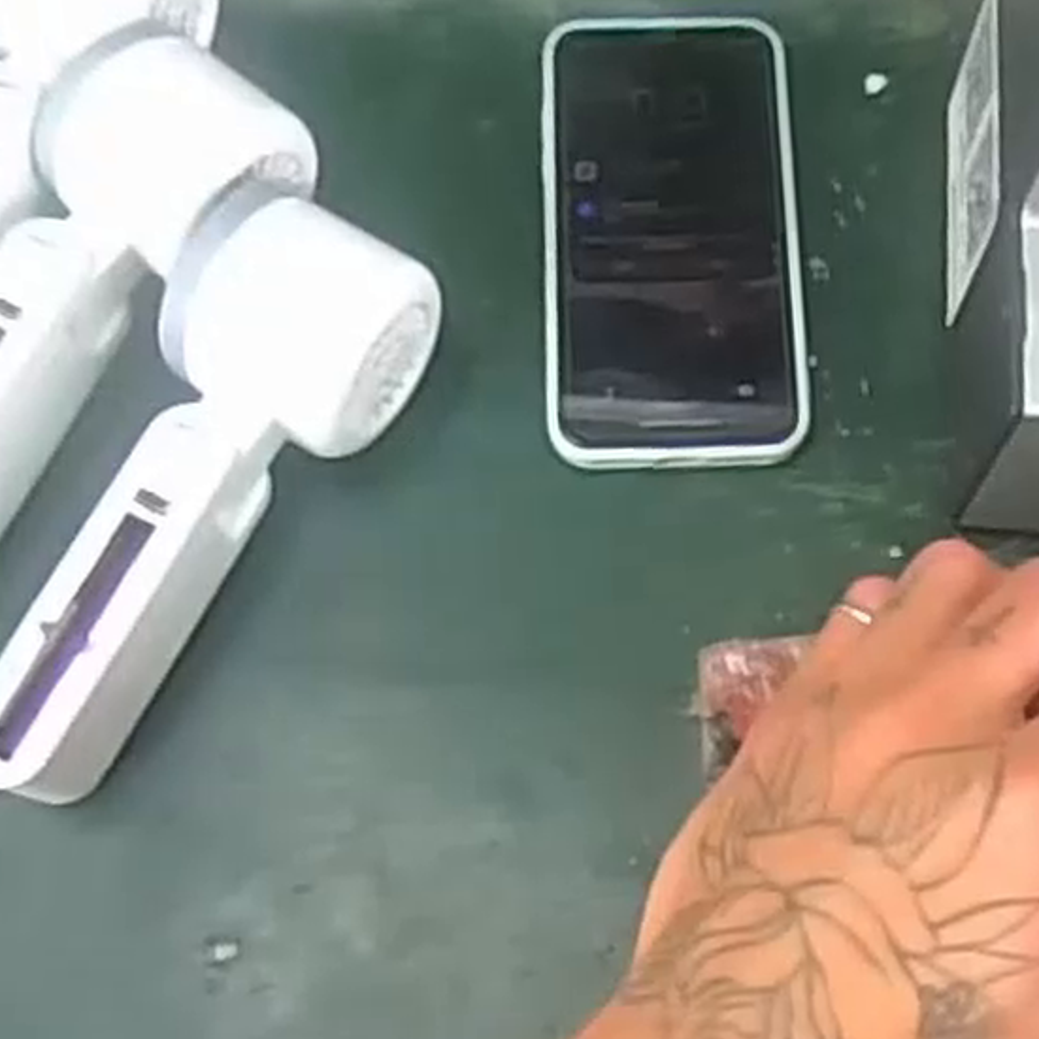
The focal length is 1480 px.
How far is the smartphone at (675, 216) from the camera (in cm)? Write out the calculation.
Edge pixels: (672, 17), (678, 467)
Physical size across the view ≈ 13.2 cm
Size in pixels = √((678 - 672)² + (467 - 17)²) = 450 px
Depth = focal length × physical size / size in pixels = 1480 × 13.2 / 450 = 43.4 cm
